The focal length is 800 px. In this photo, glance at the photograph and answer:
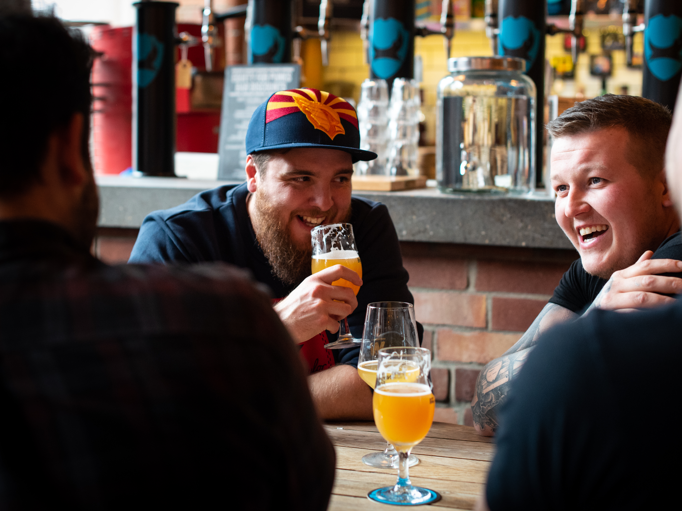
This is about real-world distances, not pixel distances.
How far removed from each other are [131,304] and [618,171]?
1066 mm

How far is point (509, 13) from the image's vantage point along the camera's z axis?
2.31 metres

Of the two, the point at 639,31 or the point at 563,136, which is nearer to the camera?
the point at 563,136

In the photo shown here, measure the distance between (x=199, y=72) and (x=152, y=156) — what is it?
0.74 meters

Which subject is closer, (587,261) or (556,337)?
(556,337)

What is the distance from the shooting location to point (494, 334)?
2.29 m

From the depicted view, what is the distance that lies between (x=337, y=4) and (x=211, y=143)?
1320mm

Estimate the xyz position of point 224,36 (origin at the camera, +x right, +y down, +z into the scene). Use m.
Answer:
(-0.61, -1.15, 4.18)

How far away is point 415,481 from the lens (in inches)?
44.5

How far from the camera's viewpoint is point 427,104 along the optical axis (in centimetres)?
509

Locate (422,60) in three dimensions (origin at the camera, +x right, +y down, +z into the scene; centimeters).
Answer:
(49, -117, 484)

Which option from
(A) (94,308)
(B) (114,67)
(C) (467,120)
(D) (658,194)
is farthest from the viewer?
(B) (114,67)

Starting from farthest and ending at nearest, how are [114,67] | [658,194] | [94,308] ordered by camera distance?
1. [114,67]
2. [658,194]
3. [94,308]

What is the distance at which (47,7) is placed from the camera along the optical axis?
82 centimetres

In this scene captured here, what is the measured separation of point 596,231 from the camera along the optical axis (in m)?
1.54

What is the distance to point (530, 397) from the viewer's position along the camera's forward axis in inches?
26.6

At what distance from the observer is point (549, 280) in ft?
7.27

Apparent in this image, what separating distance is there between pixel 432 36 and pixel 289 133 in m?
3.32

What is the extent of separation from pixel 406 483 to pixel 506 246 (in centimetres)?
123

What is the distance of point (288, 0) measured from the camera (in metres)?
2.46

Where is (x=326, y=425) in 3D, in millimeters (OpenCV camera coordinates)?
(-26, 303, 1427)

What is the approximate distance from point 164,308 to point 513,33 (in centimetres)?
189

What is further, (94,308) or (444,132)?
(444,132)
